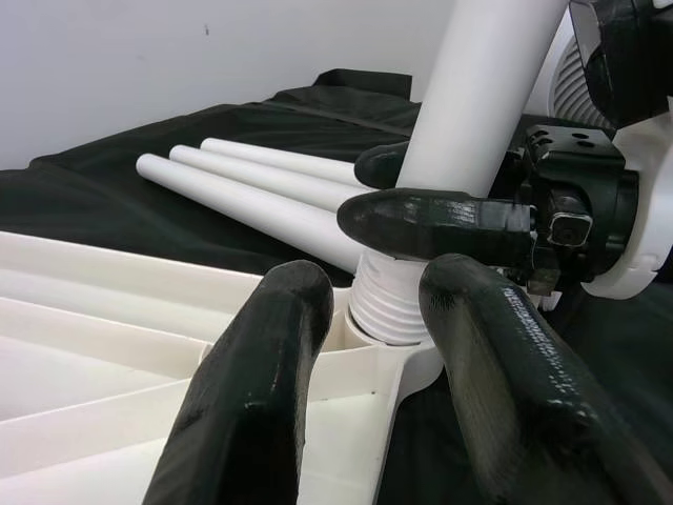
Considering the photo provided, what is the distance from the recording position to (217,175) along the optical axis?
0.37 m

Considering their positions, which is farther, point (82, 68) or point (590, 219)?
point (82, 68)

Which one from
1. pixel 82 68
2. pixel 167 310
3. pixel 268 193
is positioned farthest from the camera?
pixel 82 68

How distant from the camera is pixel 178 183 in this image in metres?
0.37

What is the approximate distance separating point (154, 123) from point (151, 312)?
385mm

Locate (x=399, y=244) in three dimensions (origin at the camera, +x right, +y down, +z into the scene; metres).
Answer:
(0.022, -0.002, 0.159)

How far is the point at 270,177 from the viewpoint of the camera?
0.36m

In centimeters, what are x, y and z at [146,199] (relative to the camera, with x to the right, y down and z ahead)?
(-17.3, -4.4, 37.9)

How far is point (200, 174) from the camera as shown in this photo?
0.37 m

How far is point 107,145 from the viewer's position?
0.47 meters

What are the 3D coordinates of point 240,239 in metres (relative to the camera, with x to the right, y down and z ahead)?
(-0.076, -0.008, 0.324)

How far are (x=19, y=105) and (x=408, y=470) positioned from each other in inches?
20.95

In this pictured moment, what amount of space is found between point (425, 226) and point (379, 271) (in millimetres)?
39

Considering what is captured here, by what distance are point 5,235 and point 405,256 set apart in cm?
27.5

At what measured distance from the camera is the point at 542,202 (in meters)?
0.16

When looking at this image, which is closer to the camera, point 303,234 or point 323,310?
point 323,310

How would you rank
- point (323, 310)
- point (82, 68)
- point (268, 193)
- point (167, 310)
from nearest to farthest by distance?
point (323, 310), point (167, 310), point (268, 193), point (82, 68)

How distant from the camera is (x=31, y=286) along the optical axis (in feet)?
0.90

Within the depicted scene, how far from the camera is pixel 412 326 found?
0.628ft

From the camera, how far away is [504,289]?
2.86 inches

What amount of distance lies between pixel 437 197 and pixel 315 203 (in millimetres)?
172

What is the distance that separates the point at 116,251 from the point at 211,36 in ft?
1.48

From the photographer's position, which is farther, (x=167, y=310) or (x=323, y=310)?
(x=167, y=310)
